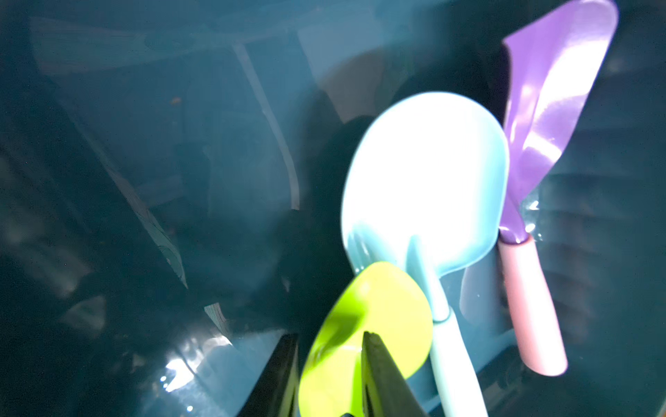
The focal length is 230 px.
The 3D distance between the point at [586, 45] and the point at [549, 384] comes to 21.6 cm.
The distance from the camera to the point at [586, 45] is 9.0 cm.
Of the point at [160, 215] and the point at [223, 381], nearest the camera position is the point at [160, 215].
